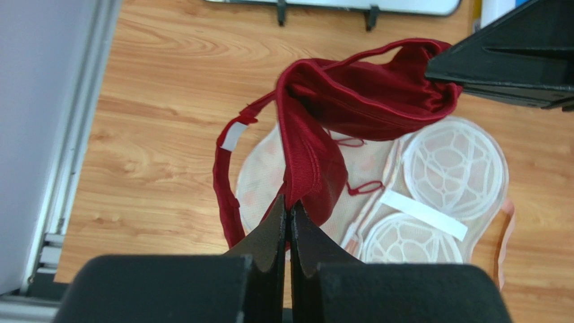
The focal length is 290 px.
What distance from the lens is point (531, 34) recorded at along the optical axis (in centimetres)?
16.7

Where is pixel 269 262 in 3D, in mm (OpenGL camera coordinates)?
(-5, -24, -70)

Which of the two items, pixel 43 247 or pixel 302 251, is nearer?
pixel 302 251

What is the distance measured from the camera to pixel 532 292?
0.439 m

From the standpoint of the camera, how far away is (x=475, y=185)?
440mm

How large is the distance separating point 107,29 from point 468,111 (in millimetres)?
594

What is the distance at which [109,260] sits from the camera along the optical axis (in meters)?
0.033

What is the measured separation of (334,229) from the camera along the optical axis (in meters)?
0.427

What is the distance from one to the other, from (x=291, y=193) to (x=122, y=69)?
0.430m

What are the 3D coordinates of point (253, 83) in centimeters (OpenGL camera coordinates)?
(-5.8, 12.5, -45.0)

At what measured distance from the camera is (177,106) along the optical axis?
1.431 feet

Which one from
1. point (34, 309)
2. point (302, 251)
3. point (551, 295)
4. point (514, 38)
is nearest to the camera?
point (302, 251)

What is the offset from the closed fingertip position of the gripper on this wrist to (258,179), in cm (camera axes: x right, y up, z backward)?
(-4.7, -0.3, -27.8)

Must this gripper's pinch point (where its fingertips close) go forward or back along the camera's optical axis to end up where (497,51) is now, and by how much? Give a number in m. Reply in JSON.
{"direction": "forward", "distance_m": 0.025}

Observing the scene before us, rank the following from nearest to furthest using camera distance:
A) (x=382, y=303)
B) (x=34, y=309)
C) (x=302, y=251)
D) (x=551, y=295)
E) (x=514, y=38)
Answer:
(x=382, y=303) < (x=302, y=251) < (x=514, y=38) < (x=34, y=309) < (x=551, y=295)

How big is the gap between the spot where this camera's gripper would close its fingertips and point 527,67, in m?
0.160

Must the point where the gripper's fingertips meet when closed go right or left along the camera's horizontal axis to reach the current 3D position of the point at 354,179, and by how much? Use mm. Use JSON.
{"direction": "right", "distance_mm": 96}

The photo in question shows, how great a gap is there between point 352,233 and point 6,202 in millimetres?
467

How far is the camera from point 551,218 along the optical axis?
0.457 meters

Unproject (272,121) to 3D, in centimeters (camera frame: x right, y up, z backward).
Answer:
(-2.8, 6.5, -44.4)

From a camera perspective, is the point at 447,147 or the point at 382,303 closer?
the point at 382,303

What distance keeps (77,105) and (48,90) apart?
1.51 inches

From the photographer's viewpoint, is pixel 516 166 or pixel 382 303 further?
pixel 516 166

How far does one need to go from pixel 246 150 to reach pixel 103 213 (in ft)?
0.721

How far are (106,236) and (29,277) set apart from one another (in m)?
0.121

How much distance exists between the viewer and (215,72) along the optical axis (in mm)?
448

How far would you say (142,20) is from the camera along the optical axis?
0.450m
